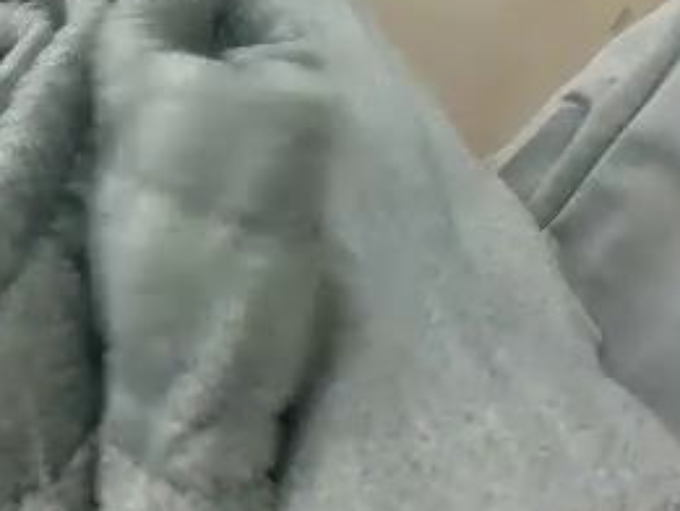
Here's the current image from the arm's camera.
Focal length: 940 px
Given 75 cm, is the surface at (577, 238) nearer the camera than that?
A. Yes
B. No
A
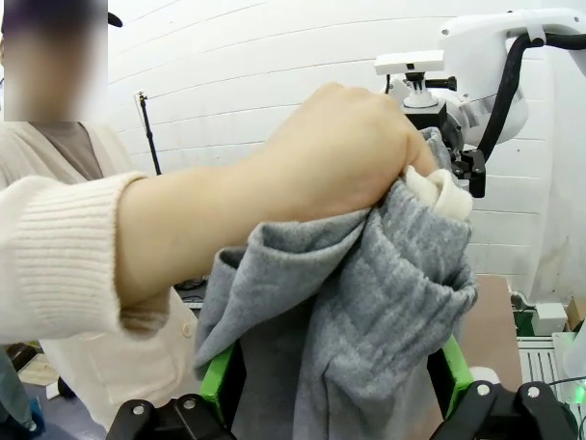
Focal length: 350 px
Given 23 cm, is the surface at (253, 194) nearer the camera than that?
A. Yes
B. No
A
